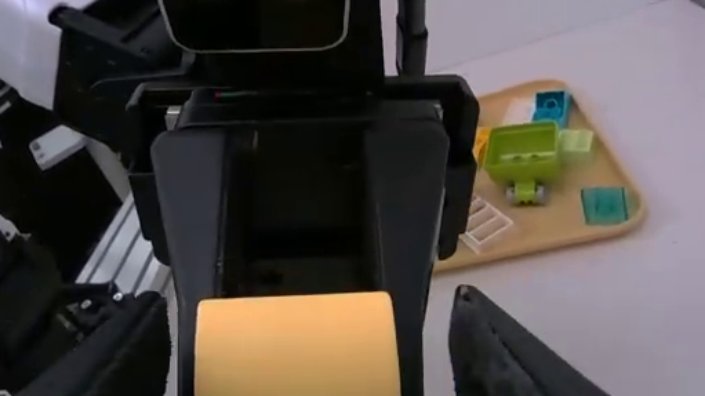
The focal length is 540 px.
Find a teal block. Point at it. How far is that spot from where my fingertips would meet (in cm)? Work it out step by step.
Where the fingertips would meet: pixel (307, 317), depth ≈ 9.5 cm
Teal block: pixel (604, 206), depth ≈ 45.1 cm
Ahead = object depth - fingertip depth = 45.1 - 9.5 = 35.6 cm
Right of the fingertips ≈ 25.2 cm
Down from the fingertips ≈ 3.8 cm
Total distance = √(ahead² + right² + down²) = √(35.6² + 25.2² + 3.8²) = 43.8 cm
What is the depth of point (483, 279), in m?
0.458
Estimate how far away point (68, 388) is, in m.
0.062
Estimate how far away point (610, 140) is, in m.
0.542
